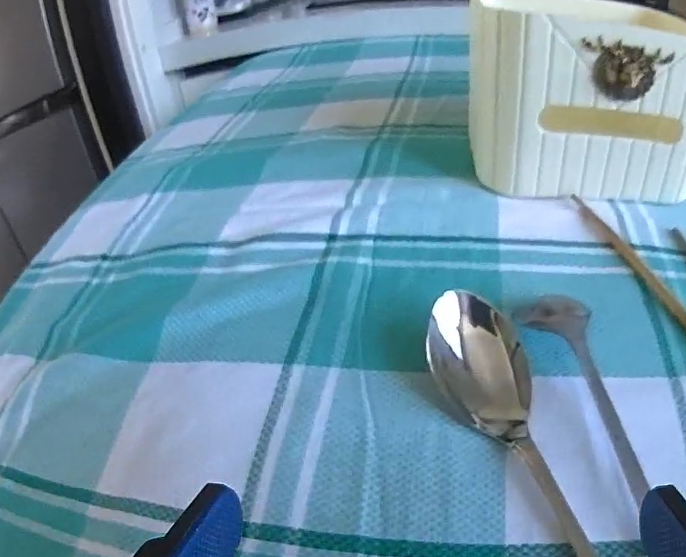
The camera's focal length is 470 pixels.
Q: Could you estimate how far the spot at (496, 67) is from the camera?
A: about 24.5cm
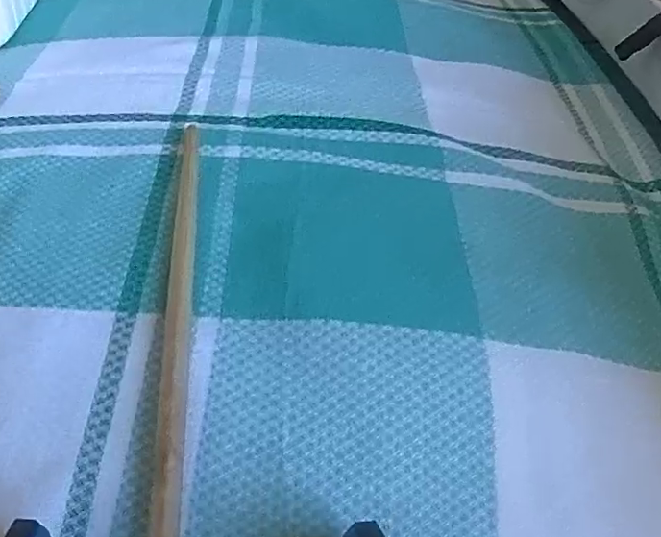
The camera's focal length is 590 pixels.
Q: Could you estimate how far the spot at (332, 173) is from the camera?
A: about 20.2cm
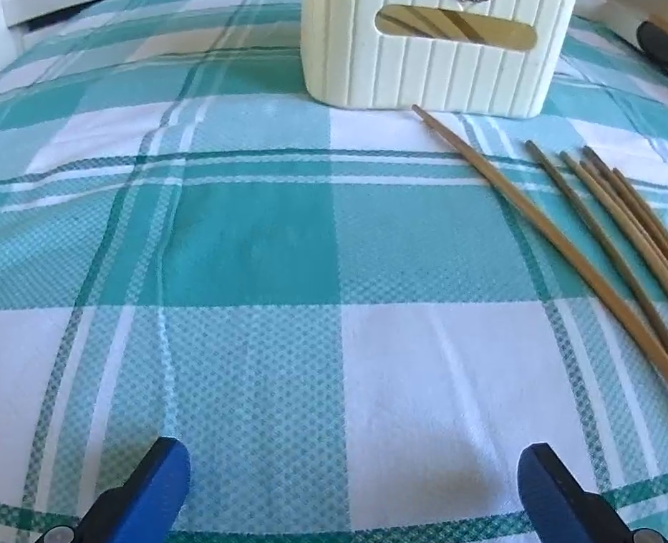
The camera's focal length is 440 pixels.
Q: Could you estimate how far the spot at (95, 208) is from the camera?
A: about 18.2cm
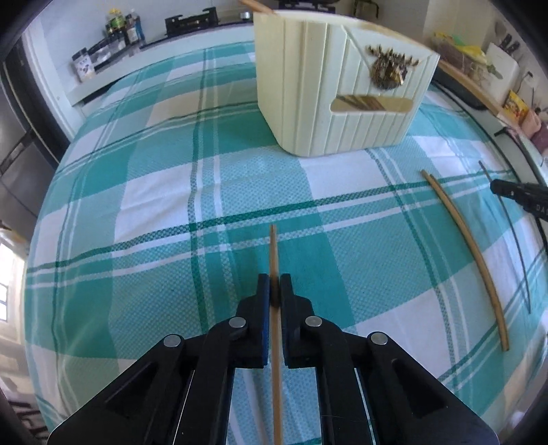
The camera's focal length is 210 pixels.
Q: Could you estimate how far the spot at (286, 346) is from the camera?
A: about 6.5cm
